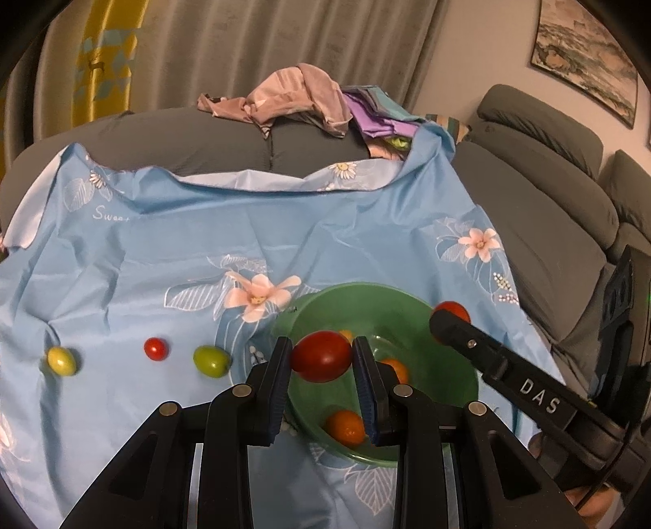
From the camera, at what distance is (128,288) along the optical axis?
26.7 cm

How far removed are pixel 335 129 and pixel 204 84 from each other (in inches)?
23.12

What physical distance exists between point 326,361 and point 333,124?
0.580 m

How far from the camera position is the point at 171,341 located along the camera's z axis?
0.832 feet

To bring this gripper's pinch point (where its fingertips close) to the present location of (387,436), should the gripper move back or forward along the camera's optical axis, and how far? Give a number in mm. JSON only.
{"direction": "back", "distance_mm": 67}

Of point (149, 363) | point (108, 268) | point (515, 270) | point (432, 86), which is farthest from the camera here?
point (432, 86)

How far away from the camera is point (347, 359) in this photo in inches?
4.43

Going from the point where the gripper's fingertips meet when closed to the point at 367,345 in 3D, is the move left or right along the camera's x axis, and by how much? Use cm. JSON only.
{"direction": "right", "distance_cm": 2.0}

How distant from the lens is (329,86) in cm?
45.8

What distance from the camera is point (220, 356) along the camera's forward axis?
0.769 ft

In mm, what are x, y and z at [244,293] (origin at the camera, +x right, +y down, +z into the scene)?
(-99, 17, 303)

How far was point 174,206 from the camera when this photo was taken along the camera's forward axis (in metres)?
0.448

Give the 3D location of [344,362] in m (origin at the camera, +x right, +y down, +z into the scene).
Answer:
(0.009, 0.038, 0.111)

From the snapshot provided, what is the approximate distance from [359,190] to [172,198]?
429mm

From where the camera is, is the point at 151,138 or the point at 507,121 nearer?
the point at 151,138

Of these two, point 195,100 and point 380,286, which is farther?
point 195,100

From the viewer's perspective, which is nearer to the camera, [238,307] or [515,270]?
[238,307]

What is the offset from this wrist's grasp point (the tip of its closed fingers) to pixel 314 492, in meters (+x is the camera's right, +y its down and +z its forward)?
(-0.008, 0.148, 0.028)

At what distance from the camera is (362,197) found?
1.876 ft

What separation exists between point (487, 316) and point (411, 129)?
505 millimetres

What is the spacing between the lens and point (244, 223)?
45.1cm

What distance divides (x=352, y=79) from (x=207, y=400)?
4.275 ft

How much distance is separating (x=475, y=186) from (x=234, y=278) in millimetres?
722

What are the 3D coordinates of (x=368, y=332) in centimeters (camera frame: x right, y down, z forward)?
(5.9, 7.0, 32.3)

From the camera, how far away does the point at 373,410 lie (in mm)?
71

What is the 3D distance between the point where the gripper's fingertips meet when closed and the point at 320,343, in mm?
20

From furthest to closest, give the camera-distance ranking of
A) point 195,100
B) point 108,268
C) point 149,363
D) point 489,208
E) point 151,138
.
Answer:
point 195,100 > point 489,208 > point 151,138 > point 108,268 > point 149,363
